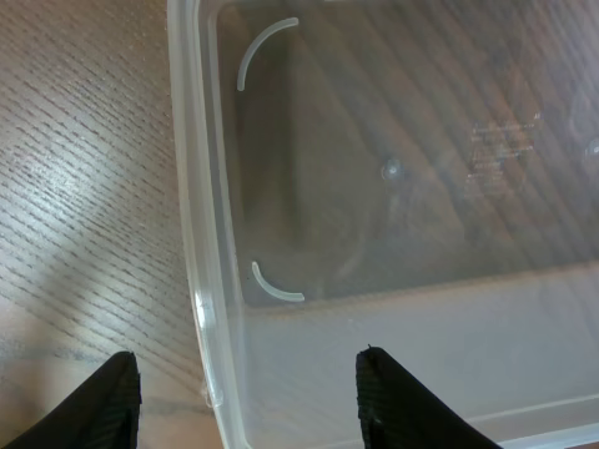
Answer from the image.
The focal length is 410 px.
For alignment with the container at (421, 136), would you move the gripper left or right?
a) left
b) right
b) right
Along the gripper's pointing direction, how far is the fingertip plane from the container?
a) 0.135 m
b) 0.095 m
a) 0.135 m
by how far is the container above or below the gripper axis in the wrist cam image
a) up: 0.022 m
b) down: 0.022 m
a) up: 0.022 m
